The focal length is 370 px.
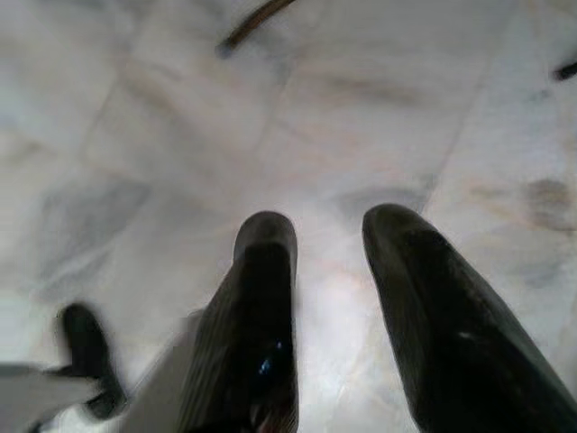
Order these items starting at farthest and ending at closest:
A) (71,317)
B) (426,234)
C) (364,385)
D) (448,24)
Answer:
1. (448,24)
2. (364,385)
3. (71,317)
4. (426,234)

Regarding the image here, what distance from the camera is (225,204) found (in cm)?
62.5

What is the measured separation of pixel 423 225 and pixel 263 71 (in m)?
0.63

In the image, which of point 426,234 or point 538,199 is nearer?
point 426,234

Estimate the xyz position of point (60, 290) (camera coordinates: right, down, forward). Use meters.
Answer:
(-0.391, 0.137, 0.619)

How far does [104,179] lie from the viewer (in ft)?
2.09

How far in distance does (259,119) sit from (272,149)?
0.06m

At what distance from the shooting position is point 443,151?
63.5 cm

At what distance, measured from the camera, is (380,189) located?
2.045 feet

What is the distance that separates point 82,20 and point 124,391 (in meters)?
0.75

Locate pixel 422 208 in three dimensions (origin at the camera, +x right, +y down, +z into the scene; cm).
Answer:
(23.3, -0.4, 61.9)

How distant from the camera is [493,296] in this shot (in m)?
0.06

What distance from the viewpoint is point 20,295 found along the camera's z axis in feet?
2.04

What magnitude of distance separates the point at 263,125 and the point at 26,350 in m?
0.56

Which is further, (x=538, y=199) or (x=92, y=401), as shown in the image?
(x=538, y=199)

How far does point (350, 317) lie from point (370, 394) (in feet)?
0.43

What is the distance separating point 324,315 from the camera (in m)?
0.61

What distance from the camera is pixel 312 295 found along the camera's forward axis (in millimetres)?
610

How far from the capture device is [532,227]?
0.62m

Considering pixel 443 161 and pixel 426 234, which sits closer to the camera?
pixel 426 234

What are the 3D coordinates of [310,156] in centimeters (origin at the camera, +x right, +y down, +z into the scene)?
(4.0, -9.5, 63.2)

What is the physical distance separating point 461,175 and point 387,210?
1.987 ft

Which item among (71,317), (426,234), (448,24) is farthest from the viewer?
(448,24)
